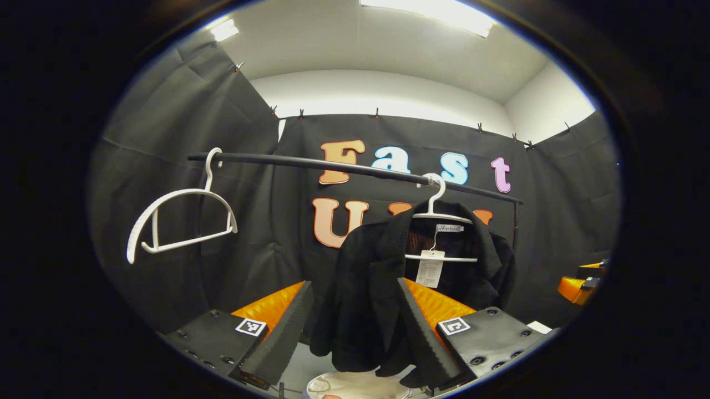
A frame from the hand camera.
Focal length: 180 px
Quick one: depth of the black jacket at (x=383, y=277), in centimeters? approx. 32 centimeters
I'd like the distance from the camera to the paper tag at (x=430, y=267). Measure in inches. approx. 13 inches
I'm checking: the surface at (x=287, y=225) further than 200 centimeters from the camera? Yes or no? no
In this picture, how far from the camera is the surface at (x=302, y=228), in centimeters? approx. 114 centimeters
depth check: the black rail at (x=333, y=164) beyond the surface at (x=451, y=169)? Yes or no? no
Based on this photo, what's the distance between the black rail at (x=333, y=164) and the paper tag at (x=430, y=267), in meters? approx. 0.31 meters
